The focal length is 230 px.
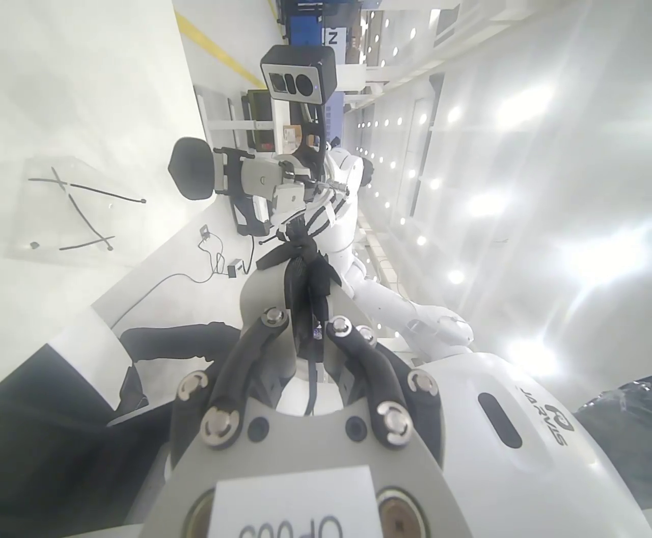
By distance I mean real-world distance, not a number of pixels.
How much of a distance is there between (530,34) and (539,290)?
383.9cm

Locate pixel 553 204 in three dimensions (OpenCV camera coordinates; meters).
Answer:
(3.390, -0.889, 3.200)

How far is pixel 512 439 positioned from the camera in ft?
0.974

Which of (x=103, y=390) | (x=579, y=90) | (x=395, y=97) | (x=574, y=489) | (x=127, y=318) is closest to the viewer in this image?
(x=574, y=489)

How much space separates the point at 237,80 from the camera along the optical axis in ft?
8.027

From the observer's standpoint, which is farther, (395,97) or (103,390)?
(395,97)

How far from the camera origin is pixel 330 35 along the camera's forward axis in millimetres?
4759

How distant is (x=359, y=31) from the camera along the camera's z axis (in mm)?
4964

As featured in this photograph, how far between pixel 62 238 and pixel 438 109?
6.423 m

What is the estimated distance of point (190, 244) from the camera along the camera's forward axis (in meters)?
1.608

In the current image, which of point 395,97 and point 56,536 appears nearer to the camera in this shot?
point 56,536

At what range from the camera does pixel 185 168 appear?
220 mm

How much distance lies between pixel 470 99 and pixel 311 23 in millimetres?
3447

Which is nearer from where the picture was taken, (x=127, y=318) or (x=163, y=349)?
(x=163, y=349)

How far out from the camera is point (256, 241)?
2.997 meters

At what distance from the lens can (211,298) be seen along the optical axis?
189.6cm

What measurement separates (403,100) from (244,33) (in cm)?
449.2

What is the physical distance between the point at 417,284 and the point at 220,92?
16.484 ft

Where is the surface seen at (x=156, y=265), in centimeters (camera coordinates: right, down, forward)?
(-89.8, -0.9, 129.6)

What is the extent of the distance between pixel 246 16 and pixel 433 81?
4184 millimetres

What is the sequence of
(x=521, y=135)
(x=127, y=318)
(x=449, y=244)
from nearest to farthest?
1. (x=127, y=318)
2. (x=521, y=135)
3. (x=449, y=244)

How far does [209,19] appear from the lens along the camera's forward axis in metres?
1.850

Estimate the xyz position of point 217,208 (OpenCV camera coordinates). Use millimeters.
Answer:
(-843, -517, 1987)
